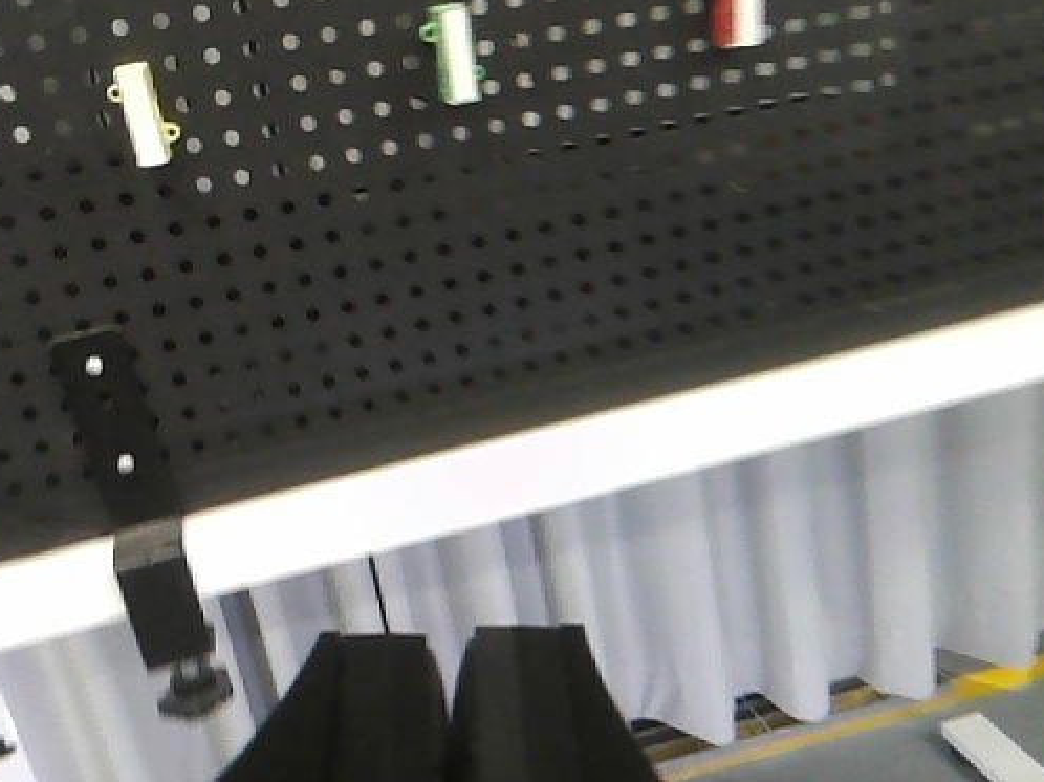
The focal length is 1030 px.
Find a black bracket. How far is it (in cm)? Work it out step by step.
Location: (91, 361)
Edges: (86, 332), (201, 716)
Span in the image = √((201 - 86)² + (716 - 332)²) = 401 px
Actual span ≈ 18.3 cm
Distance = focal length · actual span / span in the image = 1030 · 18.3 / 401 = 47.0 cm
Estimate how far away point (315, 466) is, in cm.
48.7
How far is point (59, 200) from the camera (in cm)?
42.5
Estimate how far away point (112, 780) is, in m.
1.294
